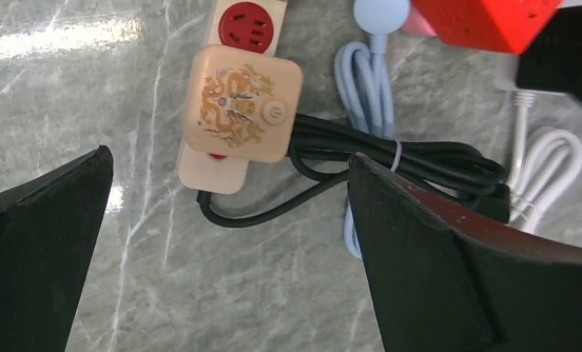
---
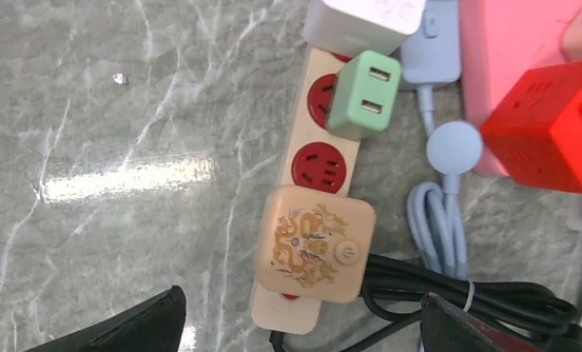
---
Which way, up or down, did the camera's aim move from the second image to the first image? down
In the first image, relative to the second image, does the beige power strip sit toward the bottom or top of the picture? top
